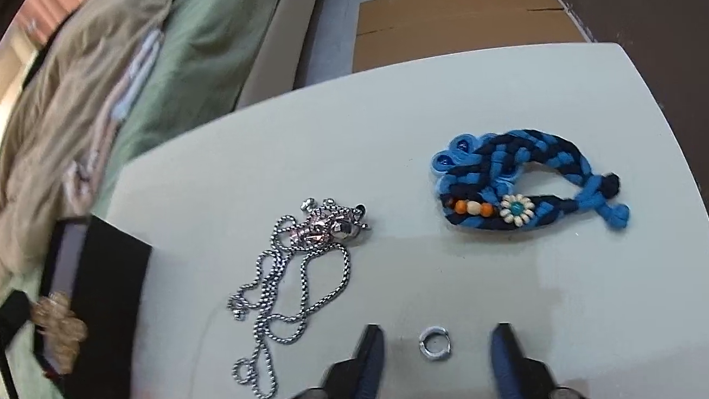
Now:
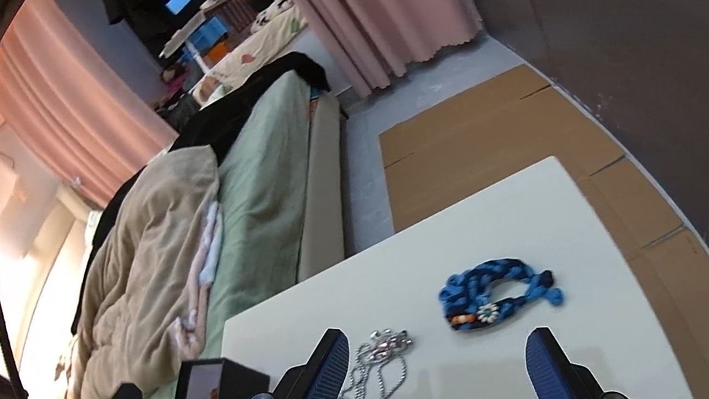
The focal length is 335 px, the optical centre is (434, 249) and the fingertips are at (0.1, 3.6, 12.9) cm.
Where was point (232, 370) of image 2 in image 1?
[101, 234]
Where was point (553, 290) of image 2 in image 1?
[616, 205]
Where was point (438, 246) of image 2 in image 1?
[430, 98]
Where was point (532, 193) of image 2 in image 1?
[585, 73]
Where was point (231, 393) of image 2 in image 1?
[94, 267]
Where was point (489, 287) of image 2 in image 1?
[520, 170]
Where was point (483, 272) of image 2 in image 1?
[521, 143]
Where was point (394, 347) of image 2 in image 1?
[337, 231]
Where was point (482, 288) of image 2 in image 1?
[511, 168]
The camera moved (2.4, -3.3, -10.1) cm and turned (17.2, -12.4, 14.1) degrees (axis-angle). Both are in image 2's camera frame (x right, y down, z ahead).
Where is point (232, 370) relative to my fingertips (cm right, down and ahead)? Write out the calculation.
Match in image 1: (101, 234)
Lens distortion: too large to triangulate
Depth by eye ≈ 25.8 cm
Right of the camera ≈ -19.0 cm
Down from the camera ≈ 11.3 cm
From the fingertips = (right, down, depth) - fingertips = (-19.0, 11.3, 25.8) - (0.1, 3.6, 12.9) = (-19.1, 7.7, 12.9) cm
Between the fingers? no
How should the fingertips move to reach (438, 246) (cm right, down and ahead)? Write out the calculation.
Match in image 1: (430, 98)
Lens distortion: too large to triangulate
Depth by eye ≈ 29.2 cm
Right of the camera = (x - centre x) * depth / focal length = (438 - 434) * 29.2 / 335 = 0.3 cm
Down from the camera = (y - centre y) * depth / focal length = (246 - 249) * 29.2 / 335 = -0.3 cm
From the fingertips = (right, down, depth) - fingertips = (0.3, -0.3, 29.2) - (0.1, 3.6, 12.9) = (0.2, -3.9, 16.3) cm
Between the fingers? no
